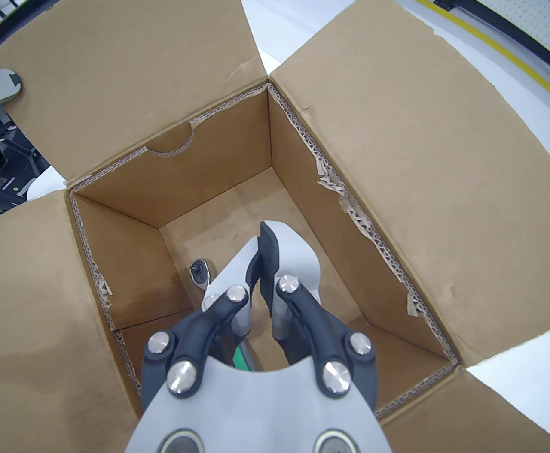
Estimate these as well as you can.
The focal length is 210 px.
point [299, 32] camera depth:
51.9 inches
lens-to-point [102, 216] distance:
8.9 inches
point [93, 169] depth value:
7.9 inches
spatial distance point [35, 317] to point [157, 190]:
6.5 inches
point [288, 40] distance from point [197, 411]:
72.1 inches
point [157, 190] depth value:
10.3 inches
point [197, 411] depth:
2.1 inches
lens-to-point [288, 40] distance:
51.3 inches
